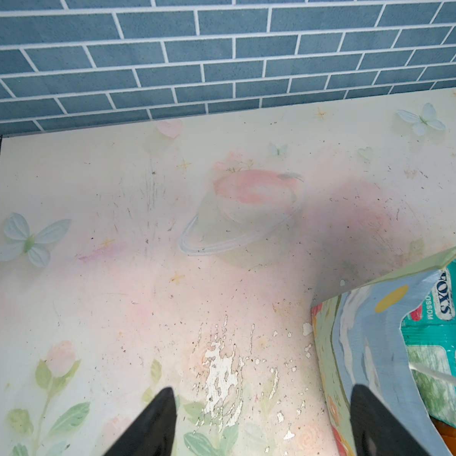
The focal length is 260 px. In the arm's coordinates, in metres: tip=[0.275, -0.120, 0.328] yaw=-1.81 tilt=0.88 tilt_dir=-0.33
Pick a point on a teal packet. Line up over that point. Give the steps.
Teal packet: at (448, 348)
Spot straight below the gripper: (239, 368)
Gap right in the picture ≈ 0.160 m
Gap up in the picture ≈ 0.018 m
Picture right, in the arm's axes = (cos(yaw), sin(yaw)) = (cos(-1.81), sin(-1.81)) = (-0.237, -0.972)
Picture up, in the arm's axes = (-sin(yaw), cos(yaw)) = (0.972, -0.237)
Move = gap right × picture right + gap up × picture up = 0.160 × (-0.237, -0.972) + 0.018 × (0.972, -0.237) = (-0.020, -0.160) m
New position = tip + move = (0.275, -0.120) + (-0.020, -0.160) = (0.255, -0.280) m
Distance to move = √((-0.020)² + (-0.160)²) = 0.161 m
Lined up to begin with (within 0.02 m)? 0.161 ≥ 0.02, so no
